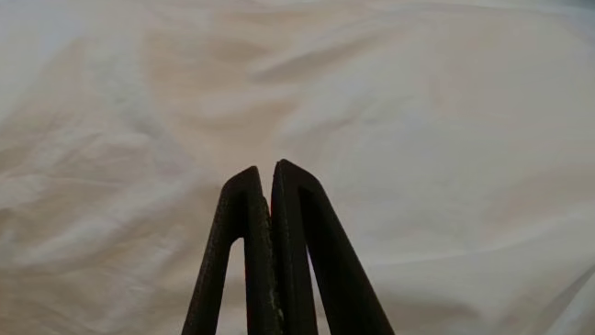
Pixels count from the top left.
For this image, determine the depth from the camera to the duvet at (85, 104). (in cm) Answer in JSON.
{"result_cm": 35.3}
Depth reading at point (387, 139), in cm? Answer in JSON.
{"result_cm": 38.0}
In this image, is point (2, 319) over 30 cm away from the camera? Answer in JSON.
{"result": true}
